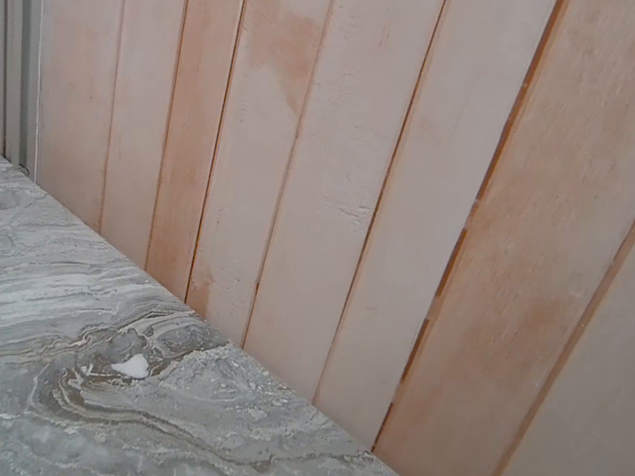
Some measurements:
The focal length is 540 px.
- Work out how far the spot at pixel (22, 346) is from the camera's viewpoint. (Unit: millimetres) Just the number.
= 287
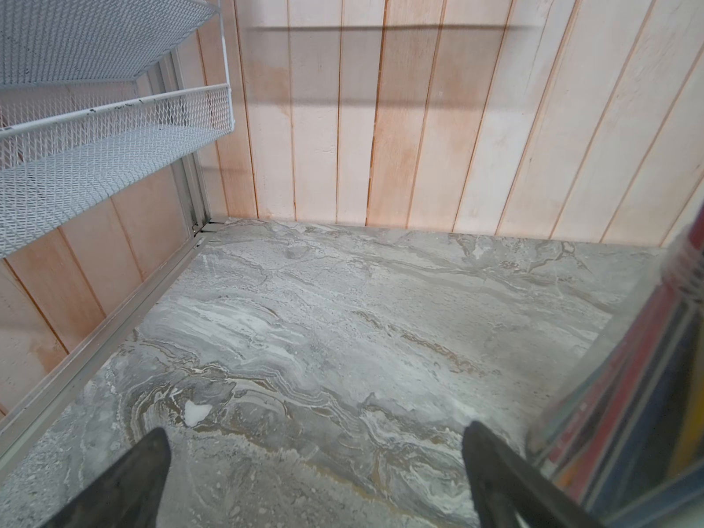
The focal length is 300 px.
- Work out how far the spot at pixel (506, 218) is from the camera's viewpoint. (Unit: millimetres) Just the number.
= 486
